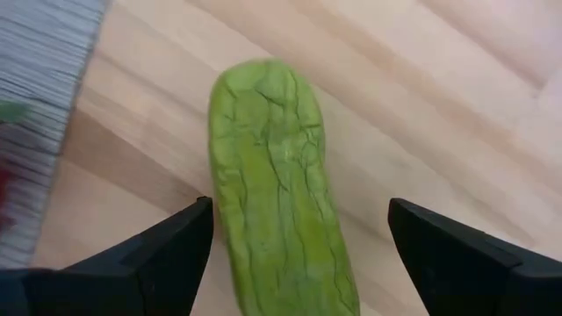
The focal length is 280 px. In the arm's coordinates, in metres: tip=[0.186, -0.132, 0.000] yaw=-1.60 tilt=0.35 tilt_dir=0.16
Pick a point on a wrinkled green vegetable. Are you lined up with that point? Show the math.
Wrinkled green vegetable: pixel (290, 262)
Going straight down, the gripper lands at: (306, 207)
Offset right in the image ≈ -0.006 m
Offset up in the image ≈ -0.016 m
Image right, in the arm's axes = (cos(yaw), sin(yaw)) = (cos(-1.60), sin(-1.60)) = (-0.029, -1.000)
Image up, in the arm's axes = (-sin(yaw), cos(yaw)) = (1.000, -0.029)
Move = offset right * image right + offset up * image up = -0.006 * (-0.029, -1.000) + (-0.016) * (1.000, -0.029) = (-0.016, 0.006) m
Target = tip + move = (0.186, -0.132) + (-0.016, 0.006) = (0.170, -0.126) m
Length of the move = sqrt((-0.016)^2 + 0.006^2) = 0.017 m
Lined up (within 0.02 m)? 0.017 < 0.02, so yes
